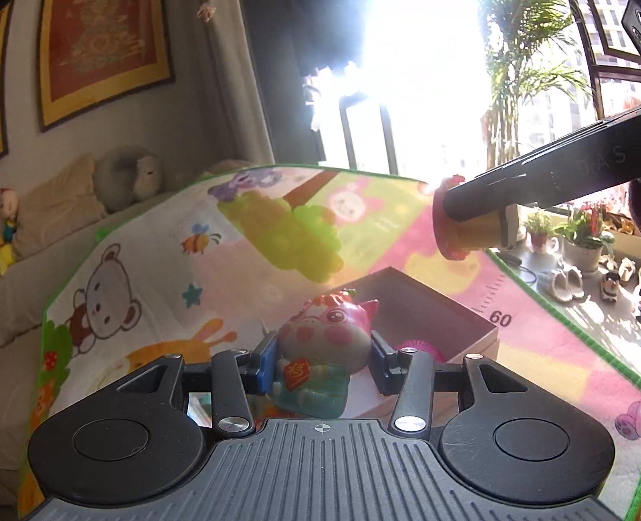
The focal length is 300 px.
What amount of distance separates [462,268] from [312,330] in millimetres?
393

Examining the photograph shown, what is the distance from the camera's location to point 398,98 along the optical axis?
2364mm

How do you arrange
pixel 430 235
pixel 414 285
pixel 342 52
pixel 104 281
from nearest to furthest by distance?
1. pixel 414 285
2. pixel 430 235
3. pixel 104 281
4. pixel 342 52

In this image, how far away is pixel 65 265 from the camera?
2.759ft

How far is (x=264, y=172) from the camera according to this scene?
638mm

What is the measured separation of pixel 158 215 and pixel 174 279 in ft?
0.616

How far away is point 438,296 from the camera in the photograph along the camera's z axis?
1.086 ft

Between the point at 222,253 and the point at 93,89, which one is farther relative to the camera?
the point at 93,89

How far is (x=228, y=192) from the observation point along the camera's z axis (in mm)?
612

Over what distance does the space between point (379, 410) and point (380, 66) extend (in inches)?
105.13

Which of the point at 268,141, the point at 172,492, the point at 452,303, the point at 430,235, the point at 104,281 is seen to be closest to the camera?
the point at 172,492

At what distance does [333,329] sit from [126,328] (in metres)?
0.582

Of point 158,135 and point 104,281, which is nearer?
point 104,281

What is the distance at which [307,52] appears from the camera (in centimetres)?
140.0

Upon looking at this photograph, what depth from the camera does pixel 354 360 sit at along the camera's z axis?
126mm

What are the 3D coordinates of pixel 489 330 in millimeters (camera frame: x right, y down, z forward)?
(167, 65, 260)

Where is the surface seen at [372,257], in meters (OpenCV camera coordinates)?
(0.089, -0.013, 0.519)

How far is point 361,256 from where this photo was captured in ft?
1.725

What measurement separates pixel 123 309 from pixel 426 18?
7.629ft

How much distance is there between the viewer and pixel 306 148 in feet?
3.836

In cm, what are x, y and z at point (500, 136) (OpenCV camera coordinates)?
(108.4, -77.6, 146.4)

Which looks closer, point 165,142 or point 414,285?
point 414,285

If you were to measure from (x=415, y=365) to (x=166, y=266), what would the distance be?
0.570 meters
